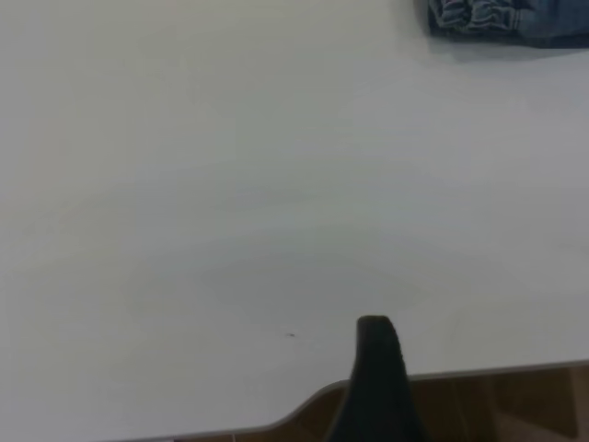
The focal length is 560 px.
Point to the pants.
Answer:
[506, 21]

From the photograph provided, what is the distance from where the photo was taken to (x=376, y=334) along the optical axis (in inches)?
4.52

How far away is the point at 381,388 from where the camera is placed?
0.313ft

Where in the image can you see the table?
(229, 183)

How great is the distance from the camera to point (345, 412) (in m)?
0.09

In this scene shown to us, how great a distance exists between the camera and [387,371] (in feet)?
0.33
